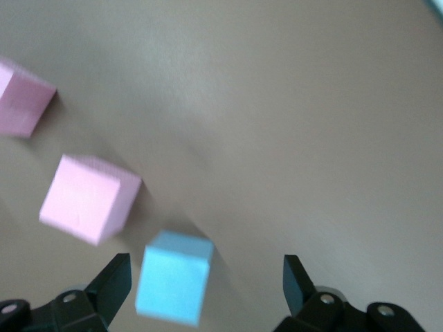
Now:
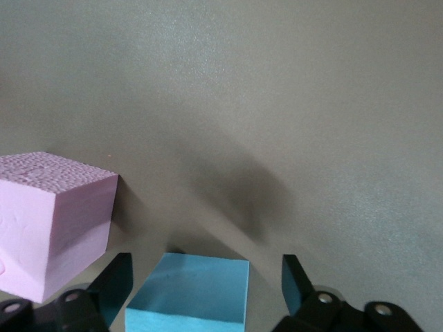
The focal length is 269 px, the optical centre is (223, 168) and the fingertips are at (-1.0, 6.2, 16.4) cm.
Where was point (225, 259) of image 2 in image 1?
[197, 237]
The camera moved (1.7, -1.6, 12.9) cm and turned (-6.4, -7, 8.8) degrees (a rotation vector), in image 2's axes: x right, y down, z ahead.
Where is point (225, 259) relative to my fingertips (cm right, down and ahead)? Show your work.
Match in image 1: (197, 237)
Lens distortion: small
With the camera's turn undone = (197, 237) rotated by (6.4, 7, -8.8) degrees = (238, 206)
Shift in y = 206 − 259 = -53 px
Pixels from centre = 206 − 168 = 38 px
Depth = (focal length × move down − pixels from centre × move ahead) ÷ shift = (269 × (-1.6) − 38 × 12.9) ÷ (-53) = (-430.4 − 490.2) ÷ (-53) = -920.6 ÷ (-53) = 17.4 cm
Right of the camera = (x − centre x) × depth ÷ focal length = (225 − 223) × 17.4 ÷ 269 = 0.1 cm
Down from the camera = (y − centre y) × depth ÷ focal length = (259 − 168) × 17.4 ÷ 269 = 5.9 cm
Offset = (right, down, depth) − fingertips = (0.1, 5.9, 17.4) − (-1.0, 6.2, 16.4) = (1.1, -0.3, 1.0) cm
Would the fingertips close on that exact spot? maybe
